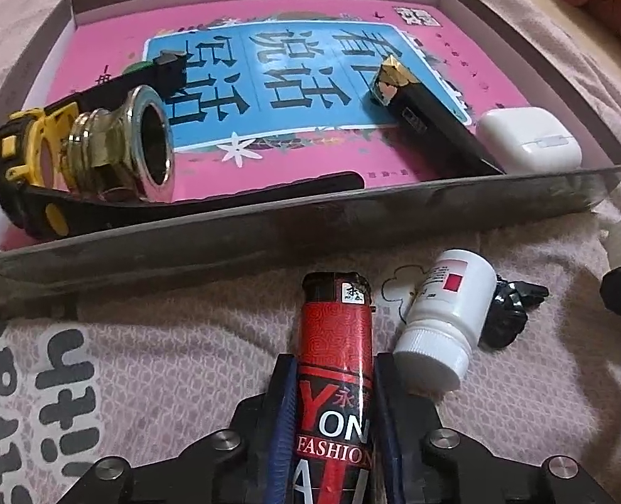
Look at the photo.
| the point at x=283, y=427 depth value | 87 millimetres |
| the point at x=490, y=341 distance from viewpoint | 135 millimetres |
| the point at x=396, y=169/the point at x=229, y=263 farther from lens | the point at x=396, y=169 |
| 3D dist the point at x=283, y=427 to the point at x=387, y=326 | 62 millimetres |
